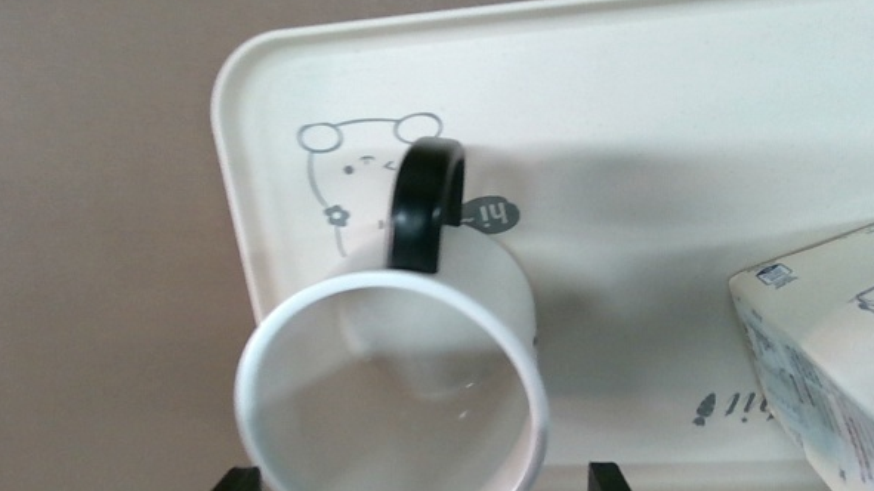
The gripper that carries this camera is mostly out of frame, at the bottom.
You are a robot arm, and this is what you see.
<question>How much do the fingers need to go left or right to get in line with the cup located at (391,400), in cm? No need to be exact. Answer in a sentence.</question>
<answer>The horizontal offset in the image from the tool tip to the cup is 2 centimetres left.</answer>
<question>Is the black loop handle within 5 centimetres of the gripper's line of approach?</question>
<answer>No.</answer>
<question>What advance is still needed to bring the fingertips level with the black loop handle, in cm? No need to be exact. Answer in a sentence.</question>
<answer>Measured along the approach axis, the fingertips are short of the black loop handle by 1 centimetre.</answer>
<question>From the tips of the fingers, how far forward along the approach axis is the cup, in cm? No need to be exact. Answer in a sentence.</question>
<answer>To be level with the cup, the gripper must still advance 9 centimetres.</answer>
